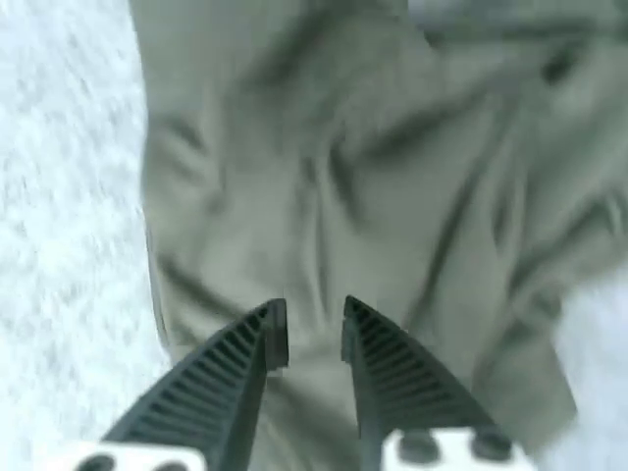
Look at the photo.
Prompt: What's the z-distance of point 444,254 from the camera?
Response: 18.4 cm

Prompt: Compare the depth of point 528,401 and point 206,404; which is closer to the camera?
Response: point 206,404

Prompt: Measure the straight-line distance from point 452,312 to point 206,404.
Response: 12.8 cm

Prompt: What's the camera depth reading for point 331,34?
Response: 18.7 cm

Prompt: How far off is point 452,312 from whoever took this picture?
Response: 18.8 cm

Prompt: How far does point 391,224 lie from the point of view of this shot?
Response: 18.4 cm

